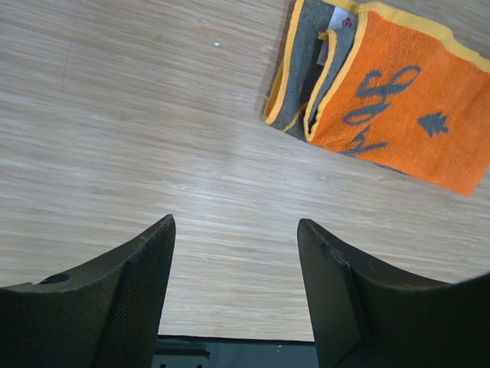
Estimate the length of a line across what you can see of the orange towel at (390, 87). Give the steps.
True size ≈ 13.2 cm
Edges: (367, 159), (415, 15)
Size in pixels = √((415 − 367)² + (159 − 15)²) = 152 px
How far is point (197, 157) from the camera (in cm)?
27.6
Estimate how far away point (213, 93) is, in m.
0.26
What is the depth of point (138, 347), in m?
0.09
